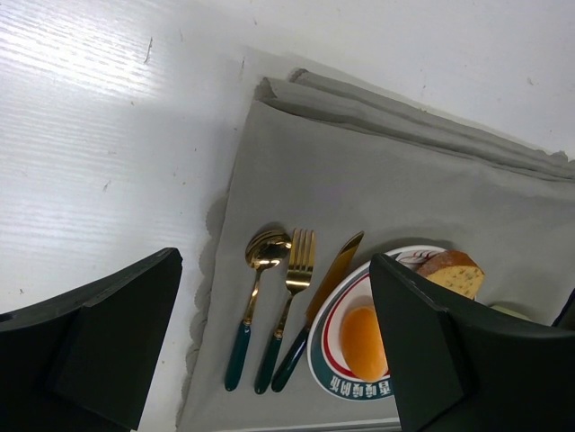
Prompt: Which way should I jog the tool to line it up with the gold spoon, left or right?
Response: left

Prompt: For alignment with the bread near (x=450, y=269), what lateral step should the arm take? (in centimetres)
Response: 15.8 centimeters to the right

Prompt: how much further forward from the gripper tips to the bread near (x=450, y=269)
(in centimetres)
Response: 9.3 centimeters

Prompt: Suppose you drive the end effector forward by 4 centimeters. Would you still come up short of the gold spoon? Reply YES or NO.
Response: YES

